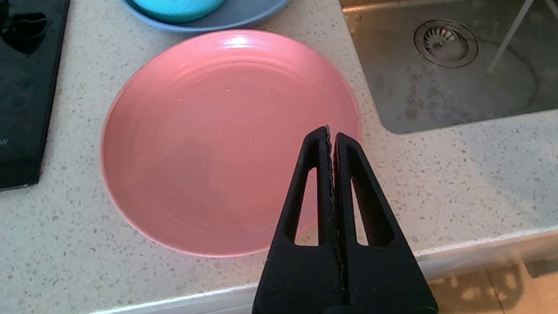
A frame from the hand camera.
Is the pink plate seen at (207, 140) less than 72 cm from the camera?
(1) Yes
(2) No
1
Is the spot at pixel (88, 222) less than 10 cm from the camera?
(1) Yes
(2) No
2
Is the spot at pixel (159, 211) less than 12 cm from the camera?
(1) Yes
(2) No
2
